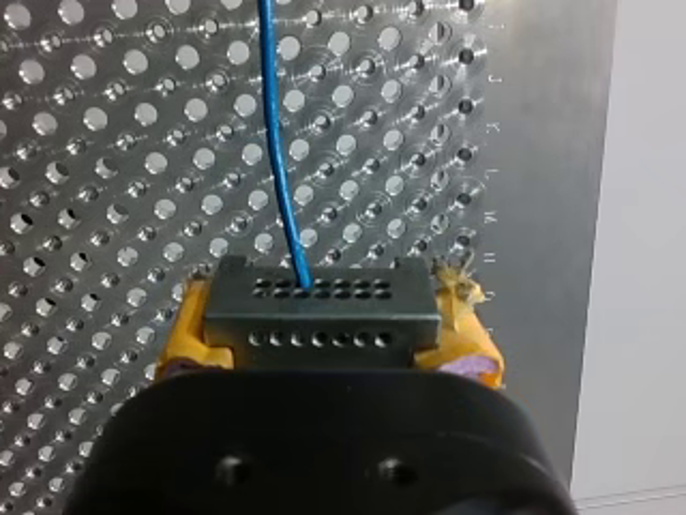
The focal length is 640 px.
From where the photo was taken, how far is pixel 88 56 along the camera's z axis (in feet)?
0.832

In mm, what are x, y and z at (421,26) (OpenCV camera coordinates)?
(34, -100, 285)

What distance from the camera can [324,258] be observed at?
32.1 cm

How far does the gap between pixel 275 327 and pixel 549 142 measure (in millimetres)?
233

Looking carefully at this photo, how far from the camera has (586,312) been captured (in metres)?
0.351

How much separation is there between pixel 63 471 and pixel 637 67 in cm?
38.8

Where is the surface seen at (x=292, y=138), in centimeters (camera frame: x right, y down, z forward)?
(-2.3, -5.4, 29.6)

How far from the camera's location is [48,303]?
0.971 feet

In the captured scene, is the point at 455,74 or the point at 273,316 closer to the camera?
the point at 273,316

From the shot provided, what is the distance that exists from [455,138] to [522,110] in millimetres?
32

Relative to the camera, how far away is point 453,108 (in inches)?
11.81

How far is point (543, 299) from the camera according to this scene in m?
0.344

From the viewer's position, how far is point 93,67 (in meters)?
0.255

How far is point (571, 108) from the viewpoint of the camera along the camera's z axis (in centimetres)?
30.6

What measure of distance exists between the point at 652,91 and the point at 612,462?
3.326 feet

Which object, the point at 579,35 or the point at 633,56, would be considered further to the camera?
the point at 633,56

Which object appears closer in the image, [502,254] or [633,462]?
[502,254]
